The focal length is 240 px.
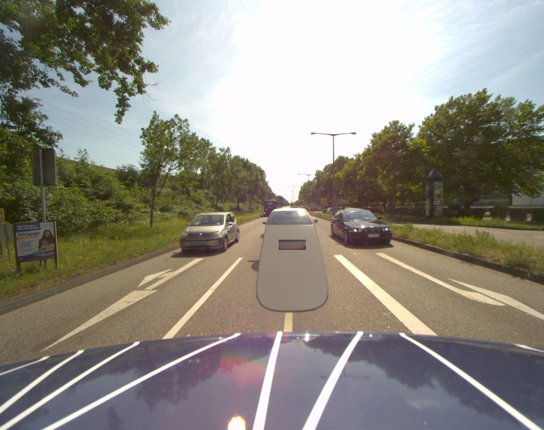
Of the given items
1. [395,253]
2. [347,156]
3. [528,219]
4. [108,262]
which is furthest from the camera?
[347,156]

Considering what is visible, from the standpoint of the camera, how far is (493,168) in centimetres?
2653

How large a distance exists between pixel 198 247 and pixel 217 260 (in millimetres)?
892

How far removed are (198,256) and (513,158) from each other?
3458cm

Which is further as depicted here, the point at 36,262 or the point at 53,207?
the point at 53,207

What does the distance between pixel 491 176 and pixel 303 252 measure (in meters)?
30.2

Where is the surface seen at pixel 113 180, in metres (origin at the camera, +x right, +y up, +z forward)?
(-12.85, 2.81, 19.85)

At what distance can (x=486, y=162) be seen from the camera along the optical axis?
26502 millimetres

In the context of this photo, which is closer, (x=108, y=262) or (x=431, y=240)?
(x=108, y=262)

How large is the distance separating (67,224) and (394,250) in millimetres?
15029

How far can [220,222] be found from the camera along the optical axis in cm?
1024

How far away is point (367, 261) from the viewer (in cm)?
695

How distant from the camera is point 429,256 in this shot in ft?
24.0

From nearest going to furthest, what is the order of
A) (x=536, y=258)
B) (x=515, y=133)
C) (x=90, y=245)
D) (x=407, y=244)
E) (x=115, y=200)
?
(x=536, y=258), (x=407, y=244), (x=90, y=245), (x=115, y=200), (x=515, y=133)

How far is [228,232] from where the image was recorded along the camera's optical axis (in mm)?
9389

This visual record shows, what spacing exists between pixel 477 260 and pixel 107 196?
22.1 meters

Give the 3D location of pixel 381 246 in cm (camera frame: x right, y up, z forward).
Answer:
(439, -125, 935)

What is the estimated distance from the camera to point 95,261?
24.3 feet

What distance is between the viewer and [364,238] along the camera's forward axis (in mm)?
9130

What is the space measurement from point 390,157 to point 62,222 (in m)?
31.1

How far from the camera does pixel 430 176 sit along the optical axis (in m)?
22.9

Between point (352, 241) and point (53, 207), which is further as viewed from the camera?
point (53, 207)

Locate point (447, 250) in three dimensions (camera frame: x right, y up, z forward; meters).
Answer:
(5.22, -1.07, 6.88)
